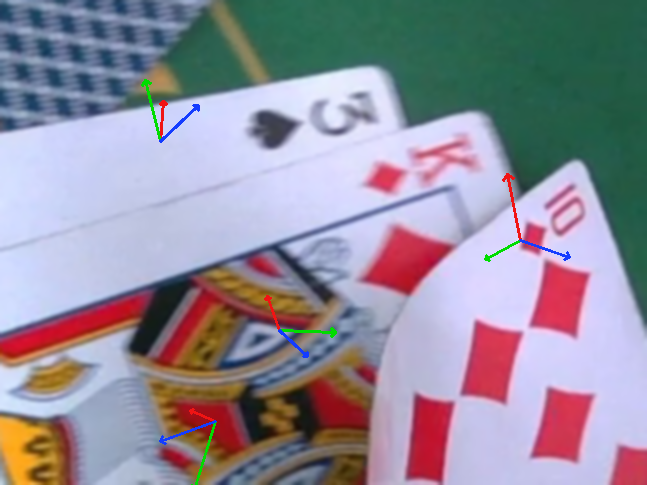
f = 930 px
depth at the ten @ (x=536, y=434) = 0.129 m.
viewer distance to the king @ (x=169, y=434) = 0.118 m.
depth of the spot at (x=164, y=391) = 0.118 m.
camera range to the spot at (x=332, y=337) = 0.125 m.
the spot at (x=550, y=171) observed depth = 0.140 m.
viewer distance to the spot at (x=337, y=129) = 0.130 m.
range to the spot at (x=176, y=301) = 0.120 m.
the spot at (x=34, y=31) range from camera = 0.121 m.
